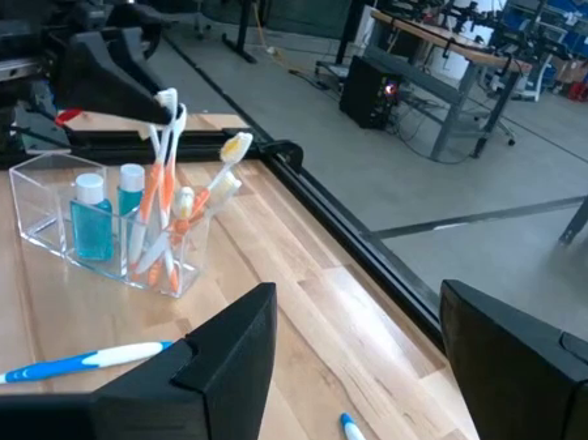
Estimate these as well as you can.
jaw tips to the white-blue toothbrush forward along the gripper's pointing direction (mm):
186
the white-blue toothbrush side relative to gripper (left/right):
left
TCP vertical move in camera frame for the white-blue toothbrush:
down
